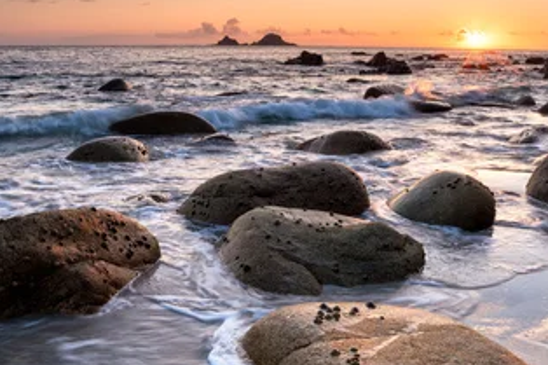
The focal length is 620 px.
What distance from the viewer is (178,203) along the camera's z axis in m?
7.36

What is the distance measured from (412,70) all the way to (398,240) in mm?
44898

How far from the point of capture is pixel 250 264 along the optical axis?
192 inches

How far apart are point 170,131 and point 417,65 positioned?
156 feet

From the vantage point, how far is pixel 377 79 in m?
35.2

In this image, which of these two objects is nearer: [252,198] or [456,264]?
[456,264]

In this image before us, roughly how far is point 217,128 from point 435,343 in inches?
500

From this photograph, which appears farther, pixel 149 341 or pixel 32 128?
pixel 32 128

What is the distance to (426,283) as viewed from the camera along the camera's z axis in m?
4.80

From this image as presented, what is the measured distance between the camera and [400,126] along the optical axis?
1566cm

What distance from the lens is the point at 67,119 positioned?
15.0 m

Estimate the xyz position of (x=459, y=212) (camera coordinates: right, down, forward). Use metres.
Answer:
(1.86, 0.30, 6.21)

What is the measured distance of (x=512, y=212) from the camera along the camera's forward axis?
6859 millimetres

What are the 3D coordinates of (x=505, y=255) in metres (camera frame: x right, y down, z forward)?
(2.02, 0.64, 5.41)

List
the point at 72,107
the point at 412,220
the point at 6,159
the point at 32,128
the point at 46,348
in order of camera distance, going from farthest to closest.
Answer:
the point at 72,107
the point at 32,128
the point at 6,159
the point at 412,220
the point at 46,348

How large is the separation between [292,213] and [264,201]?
1.18m

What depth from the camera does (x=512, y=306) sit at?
4332 mm

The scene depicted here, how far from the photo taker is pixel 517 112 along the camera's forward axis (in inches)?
734

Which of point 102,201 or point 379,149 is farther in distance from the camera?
point 379,149

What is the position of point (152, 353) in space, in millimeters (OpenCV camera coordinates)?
(-739, 1042, 3768)

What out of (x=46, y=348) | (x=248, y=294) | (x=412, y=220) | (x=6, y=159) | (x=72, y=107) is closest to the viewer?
(x=46, y=348)

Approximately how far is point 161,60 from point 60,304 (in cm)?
5052

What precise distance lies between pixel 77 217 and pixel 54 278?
2.25ft
